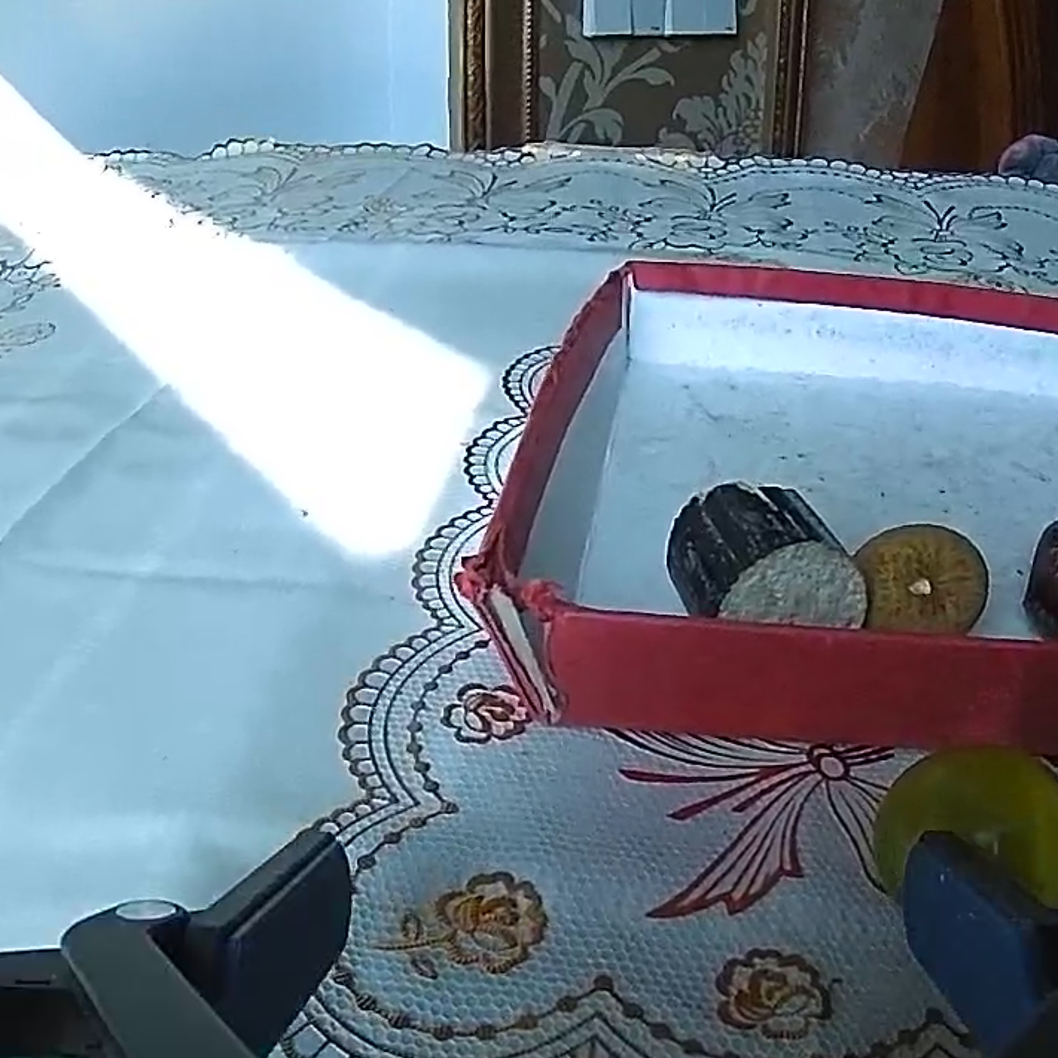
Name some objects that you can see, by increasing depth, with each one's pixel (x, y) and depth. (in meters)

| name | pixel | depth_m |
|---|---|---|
| dark cut vegetable piece | [735, 552] | 0.207 |
| brown round fruit | [921, 578] | 0.218 |

